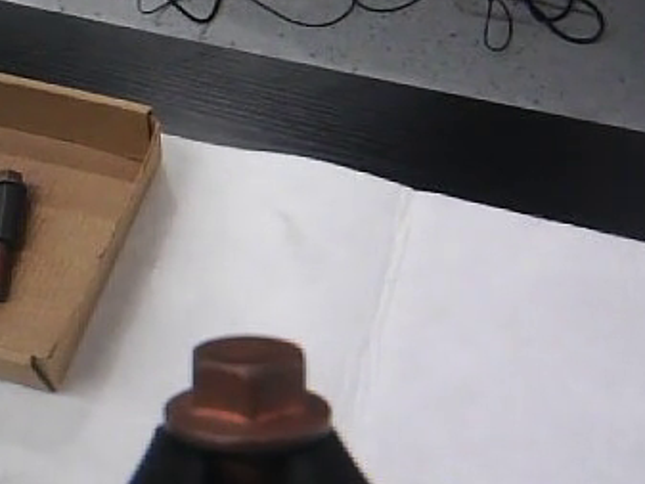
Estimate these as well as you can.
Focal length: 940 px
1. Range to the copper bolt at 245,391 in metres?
0.109 m
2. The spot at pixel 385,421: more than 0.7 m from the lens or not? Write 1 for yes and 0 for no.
0
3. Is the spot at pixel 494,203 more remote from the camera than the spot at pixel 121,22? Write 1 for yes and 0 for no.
0
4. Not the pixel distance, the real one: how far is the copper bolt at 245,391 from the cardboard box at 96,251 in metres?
0.401 m
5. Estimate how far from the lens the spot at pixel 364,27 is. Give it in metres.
1.550 m
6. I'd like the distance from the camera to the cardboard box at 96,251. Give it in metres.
0.494 m
